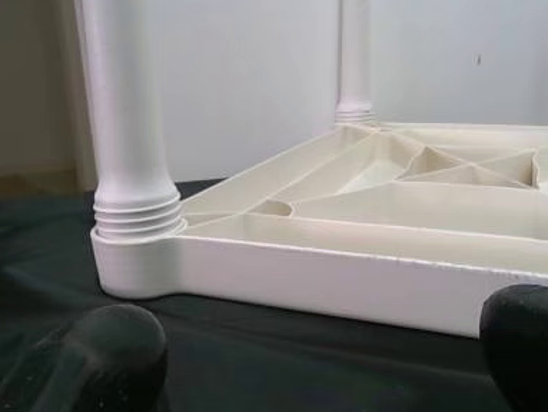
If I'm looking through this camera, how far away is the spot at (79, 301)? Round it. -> Roughly 35 centimeters
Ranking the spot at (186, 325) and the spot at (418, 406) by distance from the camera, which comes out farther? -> The spot at (186, 325)
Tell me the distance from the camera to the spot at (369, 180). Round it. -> Roughly 58 centimeters
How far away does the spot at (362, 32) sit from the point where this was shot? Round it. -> Roughly 69 centimeters
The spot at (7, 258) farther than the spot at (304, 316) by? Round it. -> Roughly 10 centimeters
